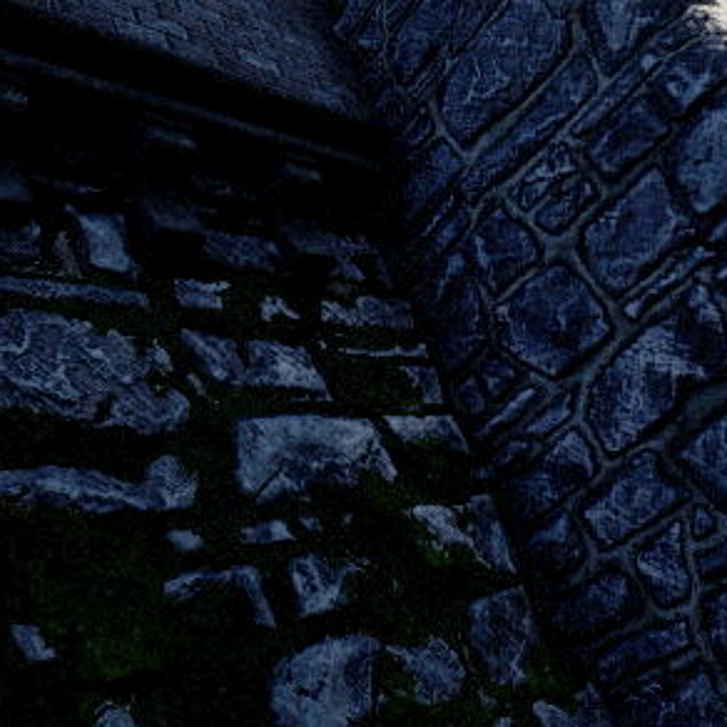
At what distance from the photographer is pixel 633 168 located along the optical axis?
4.75 metres

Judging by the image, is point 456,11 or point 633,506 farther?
point 456,11

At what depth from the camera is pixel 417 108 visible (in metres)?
6.34

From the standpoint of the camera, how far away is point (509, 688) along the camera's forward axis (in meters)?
4.48

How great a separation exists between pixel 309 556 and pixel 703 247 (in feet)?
9.11

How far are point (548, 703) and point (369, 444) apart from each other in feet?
5.90

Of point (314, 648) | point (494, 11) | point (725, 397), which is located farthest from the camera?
point (494, 11)

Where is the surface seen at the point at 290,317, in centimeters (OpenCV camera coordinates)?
(-44, -32, 531)

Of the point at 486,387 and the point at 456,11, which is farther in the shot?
the point at 456,11

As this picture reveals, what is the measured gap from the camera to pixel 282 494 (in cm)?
442

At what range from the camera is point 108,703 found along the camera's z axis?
11.0ft

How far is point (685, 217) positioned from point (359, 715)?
10.5ft

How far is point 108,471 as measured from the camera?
3941 mm

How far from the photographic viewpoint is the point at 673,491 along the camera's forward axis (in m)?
4.49

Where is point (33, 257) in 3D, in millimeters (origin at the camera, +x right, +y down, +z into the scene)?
(-1703, -578, 4440)

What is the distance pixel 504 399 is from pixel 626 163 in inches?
70.9

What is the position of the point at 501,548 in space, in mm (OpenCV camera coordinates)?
(911, 1169, 5117)

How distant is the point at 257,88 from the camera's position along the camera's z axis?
5.72 metres

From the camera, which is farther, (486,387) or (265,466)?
(486,387)

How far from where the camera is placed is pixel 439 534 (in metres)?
4.89

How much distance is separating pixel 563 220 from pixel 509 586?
7.79ft

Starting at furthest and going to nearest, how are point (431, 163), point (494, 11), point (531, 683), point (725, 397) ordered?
1. point (431, 163)
2. point (494, 11)
3. point (531, 683)
4. point (725, 397)

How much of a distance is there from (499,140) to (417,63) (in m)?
1.24
